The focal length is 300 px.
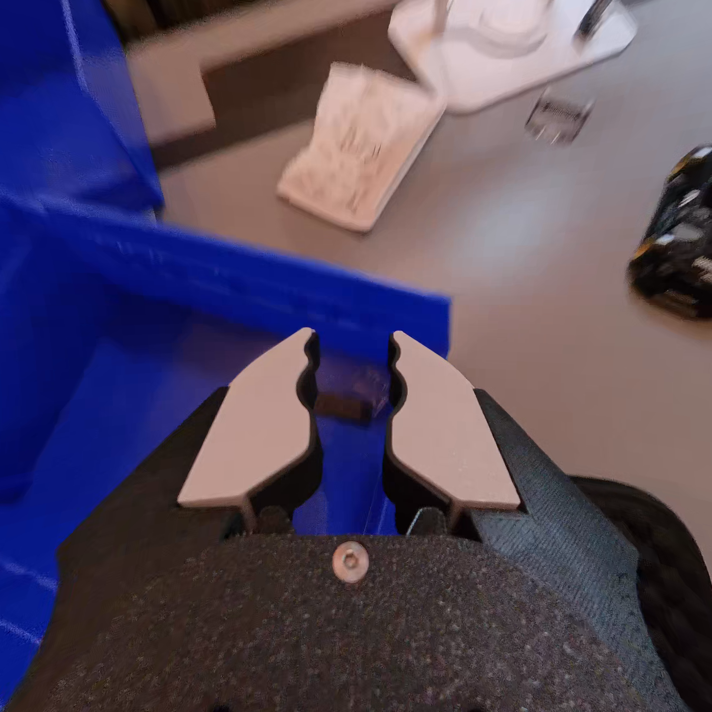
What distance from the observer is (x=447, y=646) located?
0.041 metres

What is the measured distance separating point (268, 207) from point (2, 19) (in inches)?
14.26

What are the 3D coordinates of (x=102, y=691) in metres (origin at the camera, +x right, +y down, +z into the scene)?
(-0.031, 0.041, 0.037)

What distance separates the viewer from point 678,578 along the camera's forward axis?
179mm

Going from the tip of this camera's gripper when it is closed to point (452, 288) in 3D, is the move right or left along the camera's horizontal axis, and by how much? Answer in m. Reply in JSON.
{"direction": "right", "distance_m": 0.085}

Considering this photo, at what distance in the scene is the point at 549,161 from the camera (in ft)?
0.940

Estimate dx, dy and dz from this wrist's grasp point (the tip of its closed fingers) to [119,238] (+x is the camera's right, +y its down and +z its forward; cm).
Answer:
(-14.7, -6.4, 4.4)

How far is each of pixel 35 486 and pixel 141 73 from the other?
447 millimetres

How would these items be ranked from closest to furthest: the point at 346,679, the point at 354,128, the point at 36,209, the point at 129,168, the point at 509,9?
the point at 346,679
the point at 36,209
the point at 129,168
the point at 354,128
the point at 509,9

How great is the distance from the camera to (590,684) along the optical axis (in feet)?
0.125

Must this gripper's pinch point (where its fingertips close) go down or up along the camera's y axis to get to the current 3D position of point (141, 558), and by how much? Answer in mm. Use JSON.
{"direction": "down", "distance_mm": 45}

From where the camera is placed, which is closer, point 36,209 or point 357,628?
point 357,628

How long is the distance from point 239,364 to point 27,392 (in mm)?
149

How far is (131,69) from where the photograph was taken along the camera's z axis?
352 mm

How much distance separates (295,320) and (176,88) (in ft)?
1.126

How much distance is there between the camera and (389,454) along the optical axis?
7.2 cm

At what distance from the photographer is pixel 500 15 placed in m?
0.324

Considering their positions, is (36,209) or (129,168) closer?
(36,209)

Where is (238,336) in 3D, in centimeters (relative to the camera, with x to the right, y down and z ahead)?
(-10.1, -1.7, 25.6)

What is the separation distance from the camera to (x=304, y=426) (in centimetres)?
7.9

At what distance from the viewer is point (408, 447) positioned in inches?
2.91

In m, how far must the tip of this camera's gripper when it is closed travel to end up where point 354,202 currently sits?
0.191

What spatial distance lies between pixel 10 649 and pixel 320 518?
0.501ft

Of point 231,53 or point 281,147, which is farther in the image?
point 231,53

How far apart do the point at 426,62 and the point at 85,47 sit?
30.8 cm

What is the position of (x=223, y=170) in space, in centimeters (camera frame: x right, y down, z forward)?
(-13.6, -19.1, 30.7)

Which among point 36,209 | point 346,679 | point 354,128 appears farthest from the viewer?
point 354,128
